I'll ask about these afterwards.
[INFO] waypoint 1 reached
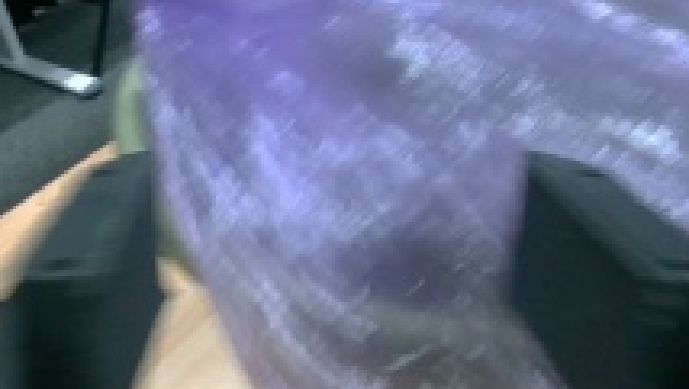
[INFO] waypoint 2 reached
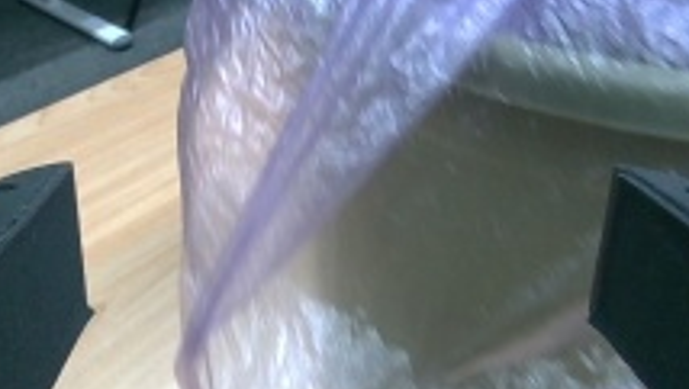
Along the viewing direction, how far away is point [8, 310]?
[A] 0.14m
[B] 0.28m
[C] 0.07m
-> C
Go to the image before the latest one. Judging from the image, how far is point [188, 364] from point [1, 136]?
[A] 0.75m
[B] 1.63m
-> B
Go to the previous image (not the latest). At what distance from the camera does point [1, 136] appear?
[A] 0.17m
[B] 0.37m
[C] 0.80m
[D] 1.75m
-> D
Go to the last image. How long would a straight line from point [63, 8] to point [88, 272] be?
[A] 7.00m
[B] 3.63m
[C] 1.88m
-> C
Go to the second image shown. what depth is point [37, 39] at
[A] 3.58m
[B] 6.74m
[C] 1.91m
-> C
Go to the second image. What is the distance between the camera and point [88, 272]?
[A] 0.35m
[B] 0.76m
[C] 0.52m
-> A
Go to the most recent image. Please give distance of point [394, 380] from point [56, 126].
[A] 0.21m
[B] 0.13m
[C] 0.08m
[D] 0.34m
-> D
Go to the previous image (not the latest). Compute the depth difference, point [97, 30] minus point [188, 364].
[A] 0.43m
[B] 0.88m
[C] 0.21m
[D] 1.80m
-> D
